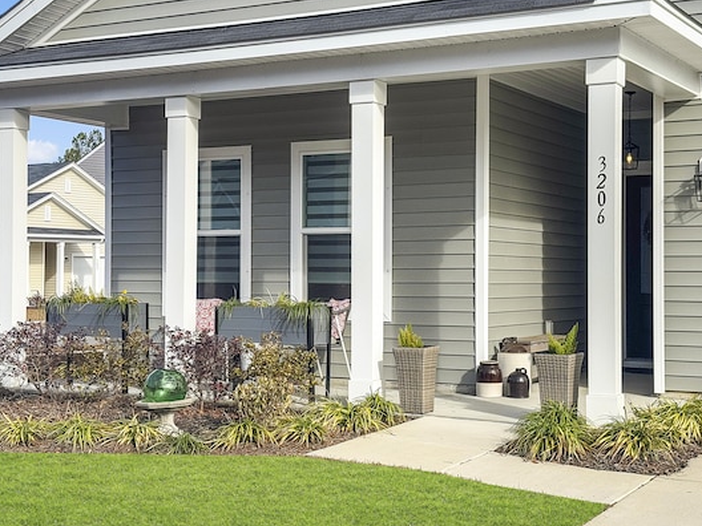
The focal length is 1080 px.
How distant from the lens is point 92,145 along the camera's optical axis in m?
74.7

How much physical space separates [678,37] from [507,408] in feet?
11.7

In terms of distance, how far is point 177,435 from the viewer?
8142 mm

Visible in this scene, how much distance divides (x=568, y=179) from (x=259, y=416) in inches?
229

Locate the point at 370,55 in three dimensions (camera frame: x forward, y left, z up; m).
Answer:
(9.40, -0.17, 1.81)

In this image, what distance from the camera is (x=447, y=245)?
10932mm

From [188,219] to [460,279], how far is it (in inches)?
110

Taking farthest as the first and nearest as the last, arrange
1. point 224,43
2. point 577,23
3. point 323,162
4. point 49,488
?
point 323,162
point 224,43
point 577,23
point 49,488

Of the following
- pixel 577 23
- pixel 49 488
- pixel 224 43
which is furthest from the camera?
pixel 224 43

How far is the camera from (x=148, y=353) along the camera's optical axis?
33.3 feet

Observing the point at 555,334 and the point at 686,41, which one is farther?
the point at 555,334

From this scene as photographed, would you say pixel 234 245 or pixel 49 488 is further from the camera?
pixel 234 245

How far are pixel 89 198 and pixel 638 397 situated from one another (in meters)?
31.7

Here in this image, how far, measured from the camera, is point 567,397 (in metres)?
8.71

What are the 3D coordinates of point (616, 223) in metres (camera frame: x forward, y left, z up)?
(8.33, -2.04, 0.30)

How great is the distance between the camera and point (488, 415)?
9522 millimetres

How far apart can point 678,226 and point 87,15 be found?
6477mm

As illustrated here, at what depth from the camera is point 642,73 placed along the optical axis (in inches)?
358

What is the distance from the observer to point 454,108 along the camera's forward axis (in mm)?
10972

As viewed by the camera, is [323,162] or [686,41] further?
[323,162]

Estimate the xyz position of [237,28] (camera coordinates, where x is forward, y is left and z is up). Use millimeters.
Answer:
(10378, 1097, 2264)

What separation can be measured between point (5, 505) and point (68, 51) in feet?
19.6

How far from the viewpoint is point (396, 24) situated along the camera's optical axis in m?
8.84
